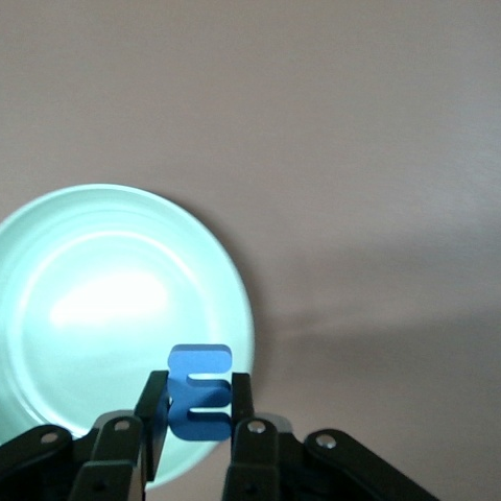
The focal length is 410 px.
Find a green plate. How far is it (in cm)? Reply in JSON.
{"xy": [99, 277], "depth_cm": 28.1}
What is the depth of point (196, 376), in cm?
25.9
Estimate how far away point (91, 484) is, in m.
0.09
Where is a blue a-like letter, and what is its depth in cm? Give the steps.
Location: (190, 359)
Endpoints: (199, 344), (199, 439)
Size in pixels = 439 - 344 = 95 px
True size ~ 3.5 cm
Distance = focal length * true size / size in pixels = 410 * 3.5 / 95 = 15.1 cm
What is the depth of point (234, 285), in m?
0.25
